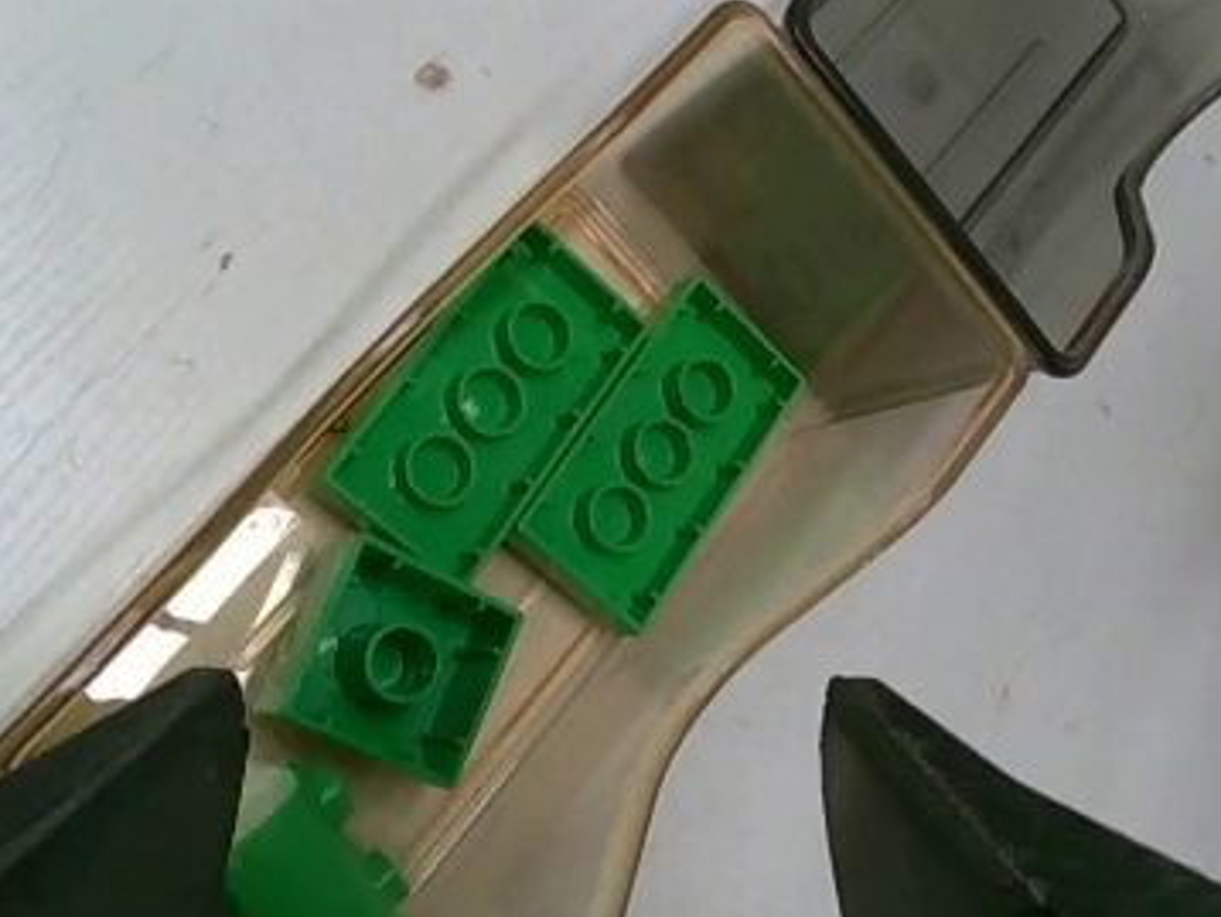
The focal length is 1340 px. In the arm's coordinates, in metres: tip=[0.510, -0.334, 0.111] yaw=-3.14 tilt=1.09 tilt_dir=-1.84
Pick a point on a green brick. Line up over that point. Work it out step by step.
Green brick: pixel (390, 663)
Where the gripper would land: (330, 717)
Offset right in the image ≈ 0.010 m
Offset up in the image ≈ 0.009 m
Image right, in the arm's axes = (cos(yaw), sin(yaw)) = (cos(-3.14), sin(-3.14)) = (-1.000, -0.002)
Image up, in the arm's axes = (-sin(yaw), cos(yaw)) = (0.002, -1.000)
Move = offset right * image right + offset up * image up = 0.010 * (-1.000, -0.002) + 0.009 * (0.002, -1.000) = (-0.010, -0.009) m
New position = tip + move = (0.510, -0.334) + (-0.010, -0.009) = (0.500, -0.343) m
Length of the move = sqrt((-0.010)^2 + (-0.009)^2) = 0.013 m
Lined up before the move (within 0.02 m)? 0.013 < 0.02, so yes
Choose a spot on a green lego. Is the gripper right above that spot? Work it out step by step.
Green lego: pixel (656, 458)
Where the gripper would land: (330, 717)
Offset right in the image ≈ 0.064 m
Offset up in the image ≈ 0.050 m
Image right, in the arm's axes = (cos(yaw), sin(yaw)) = (cos(-3.14), sin(-3.14)) = (-1.000, -0.002)
Image up, in the arm's axes = (-sin(yaw), cos(yaw)) = (0.002, -1.000)
Move = offset right * image right + offset up * image up = 0.064 * (-1.000, -0.002) + 0.050 * (0.002, -1.000) = (-0.064, -0.050) m
New position = tip + move = (0.510, -0.334) + (-0.064, -0.050) = (0.446, -0.384) m
Length of the move = sqrt((-0.064)^2 + (-0.050)^2) = 0.081 m
Lined up (within 0.02 m)? 0.081 >= 0.02, so no
